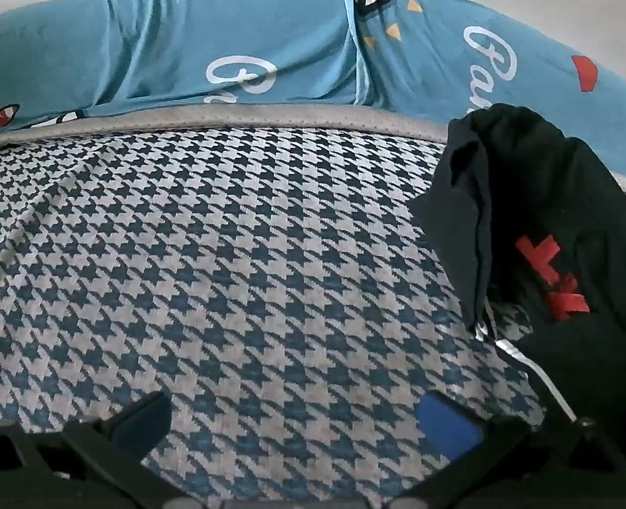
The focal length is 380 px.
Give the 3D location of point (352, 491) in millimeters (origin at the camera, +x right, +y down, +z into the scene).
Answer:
(21, 117, 163)

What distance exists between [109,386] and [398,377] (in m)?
0.170

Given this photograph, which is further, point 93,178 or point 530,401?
point 93,178

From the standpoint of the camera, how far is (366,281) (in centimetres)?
25.9

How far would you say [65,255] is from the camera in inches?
9.65

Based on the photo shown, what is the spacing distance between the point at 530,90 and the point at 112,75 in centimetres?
51.2

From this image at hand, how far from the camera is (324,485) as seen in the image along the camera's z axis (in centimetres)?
16.3

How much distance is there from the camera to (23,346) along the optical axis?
0.626 ft

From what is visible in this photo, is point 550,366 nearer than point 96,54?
Yes

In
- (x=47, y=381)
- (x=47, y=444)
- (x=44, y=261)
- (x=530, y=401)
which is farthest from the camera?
(x=44, y=261)

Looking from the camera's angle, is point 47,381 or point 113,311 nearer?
point 47,381

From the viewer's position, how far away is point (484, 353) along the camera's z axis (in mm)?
232

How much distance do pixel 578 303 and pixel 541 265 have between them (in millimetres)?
42

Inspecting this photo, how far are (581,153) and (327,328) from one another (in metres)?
0.235

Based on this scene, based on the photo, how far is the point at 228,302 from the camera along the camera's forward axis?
0.235 m

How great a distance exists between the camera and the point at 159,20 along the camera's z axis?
341mm

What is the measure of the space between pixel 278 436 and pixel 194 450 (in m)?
0.045

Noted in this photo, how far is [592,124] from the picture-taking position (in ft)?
1.420

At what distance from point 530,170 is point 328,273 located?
0.165 metres

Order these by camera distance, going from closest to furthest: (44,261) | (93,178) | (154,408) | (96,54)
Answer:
(154,408) → (44,261) → (93,178) → (96,54)

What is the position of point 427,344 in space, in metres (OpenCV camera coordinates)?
(0.074, 0.056, 0.233)

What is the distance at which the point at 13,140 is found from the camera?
0.330 meters

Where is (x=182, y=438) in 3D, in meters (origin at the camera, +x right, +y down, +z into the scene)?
(-0.068, 0.093, 0.172)
